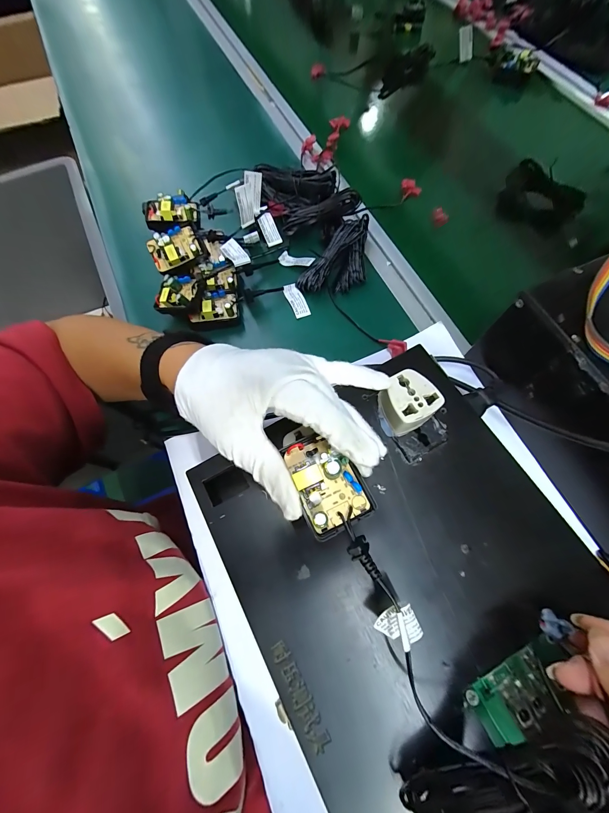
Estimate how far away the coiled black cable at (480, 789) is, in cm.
14.8
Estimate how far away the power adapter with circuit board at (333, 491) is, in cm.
17.9
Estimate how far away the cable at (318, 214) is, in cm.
36.3
